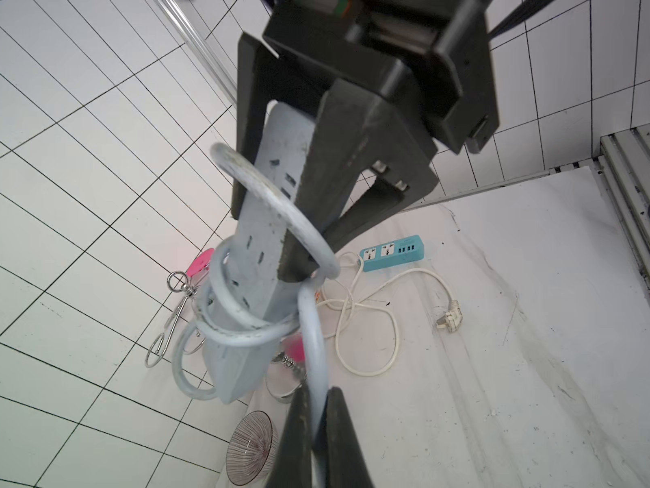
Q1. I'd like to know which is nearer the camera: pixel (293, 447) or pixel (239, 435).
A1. Pixel (293, 447).

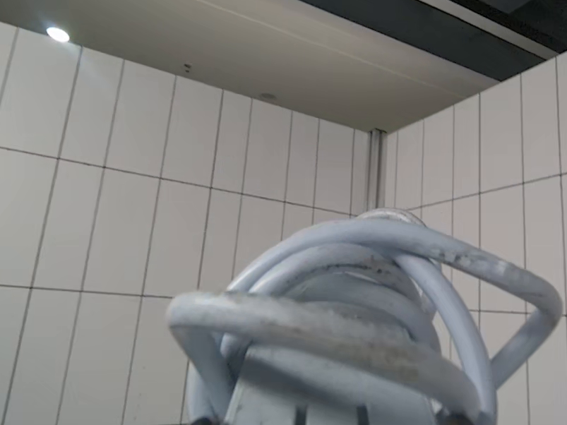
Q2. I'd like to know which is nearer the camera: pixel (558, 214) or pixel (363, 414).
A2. Pixel (363, 414).

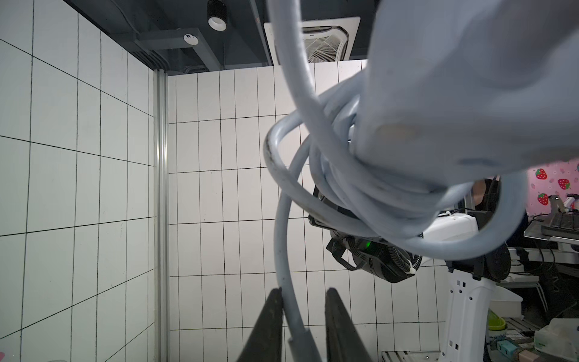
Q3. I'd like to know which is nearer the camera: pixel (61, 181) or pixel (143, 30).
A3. Pixel (61, 181).

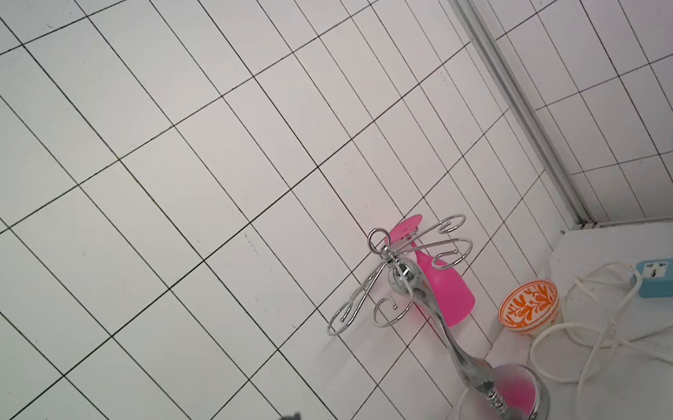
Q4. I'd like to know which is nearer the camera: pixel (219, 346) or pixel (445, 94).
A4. Pixel (219, 346).

